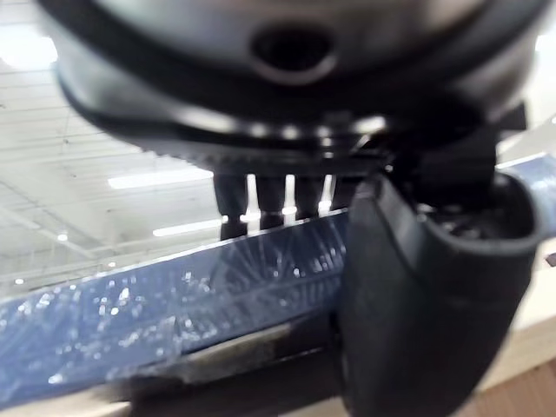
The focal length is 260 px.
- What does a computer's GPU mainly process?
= Graphics and images
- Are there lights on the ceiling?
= Yes, there are bright lights on the ceiling.
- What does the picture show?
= A blurry close-up of black and silver gripper hardware in front of a shiny blue object, with a white ceiling and bright lights behind.
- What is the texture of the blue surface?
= Shiny and wrinkled
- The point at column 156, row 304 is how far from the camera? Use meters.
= 0.08
